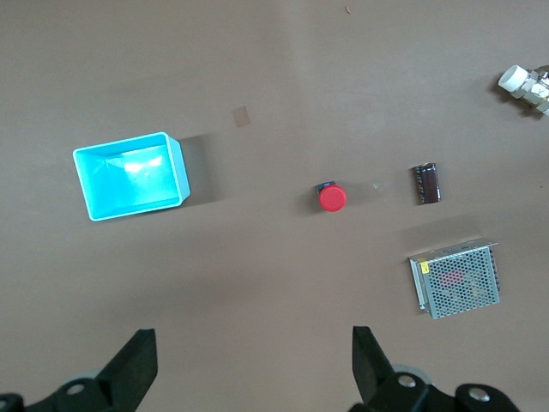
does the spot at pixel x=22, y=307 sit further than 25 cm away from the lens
Yes
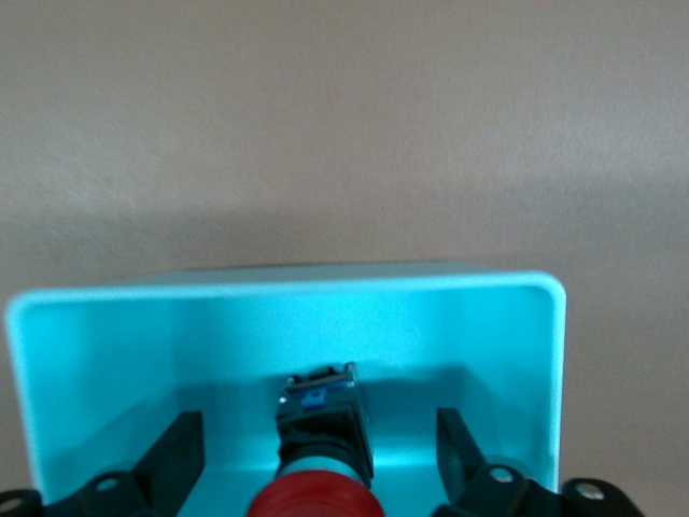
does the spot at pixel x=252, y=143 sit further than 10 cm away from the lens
Yes
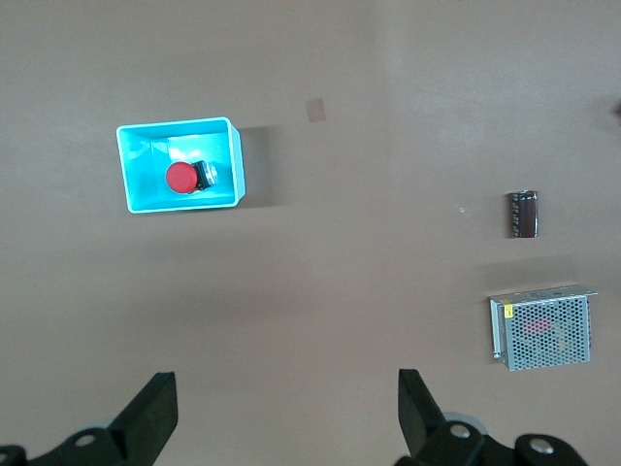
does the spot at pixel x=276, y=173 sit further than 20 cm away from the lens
Yes
